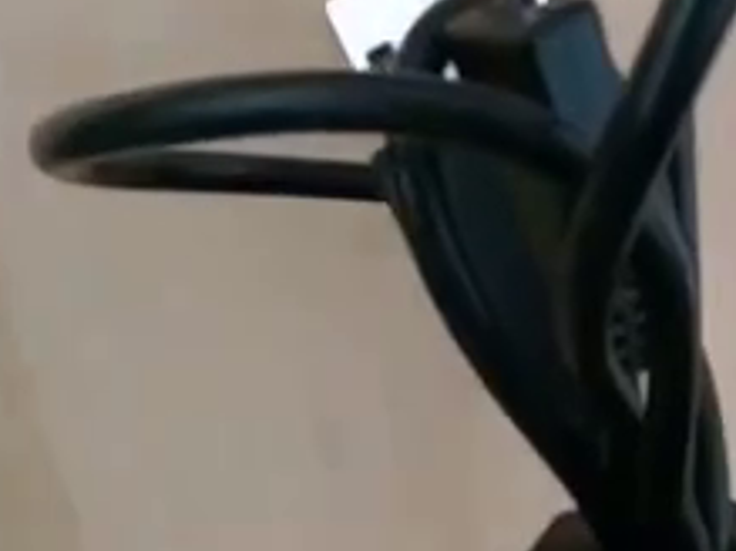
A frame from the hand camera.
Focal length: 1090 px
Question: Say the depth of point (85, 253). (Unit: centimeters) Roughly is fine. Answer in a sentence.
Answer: It's about 15 centimetres away.

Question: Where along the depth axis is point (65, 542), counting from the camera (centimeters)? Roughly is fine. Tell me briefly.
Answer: 16 centimetres or so.

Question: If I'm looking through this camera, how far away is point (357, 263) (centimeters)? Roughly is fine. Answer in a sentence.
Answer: That's 15 centimetres.

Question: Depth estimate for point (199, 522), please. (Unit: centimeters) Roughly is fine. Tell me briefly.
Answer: Maybe 16 centimetres.

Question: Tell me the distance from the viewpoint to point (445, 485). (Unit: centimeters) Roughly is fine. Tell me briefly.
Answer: About 16 centimetres from the camera.

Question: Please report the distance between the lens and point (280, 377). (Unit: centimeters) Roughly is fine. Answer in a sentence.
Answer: That's 15 centimetres.

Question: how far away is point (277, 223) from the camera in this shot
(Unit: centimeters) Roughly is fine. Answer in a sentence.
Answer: It's about 15 centimetres away.

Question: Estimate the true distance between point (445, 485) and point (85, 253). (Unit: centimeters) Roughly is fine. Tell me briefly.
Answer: Roughly 6 centimetres.

